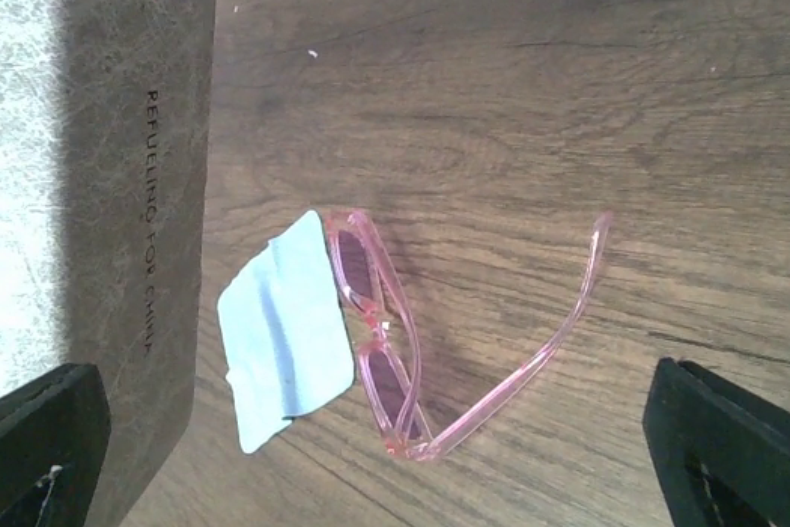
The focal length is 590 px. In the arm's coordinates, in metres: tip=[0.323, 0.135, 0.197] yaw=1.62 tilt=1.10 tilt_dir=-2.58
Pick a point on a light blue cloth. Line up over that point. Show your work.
Light blue cloth: pixel (282, 318)
Going straight down, the gripper lands at: (725, 434)
Offset right in the picture ≈ -0.271 m
Offset up in the picture ≈ 0.085 m
Picture right, in the arm's axes = (cos(yaw), sin(yaw)) = (cos(1.62), sin(1.62)) = (-0.049, 0.999)
Picture up, in the arm's axes = (-sin(yaw), cos(yaw)) = (-0.999, -0.049)
Move = offset right × picture right + offset up × picture up = -0.271 × (-0.049, 0.999) + 0.085 × (-0.999, -0.049) = (-0.072, -0.275) m
Target = tip + move = (0.323, 0.135) + (-0.072, -0.275) = (0.251, -0.140) m
Length of the move = √((-0.072)² + (-0.275)²) = 0.284 m
Lined up before moving (within 0.02 m)? 0.284 ≥ 0.02, so no
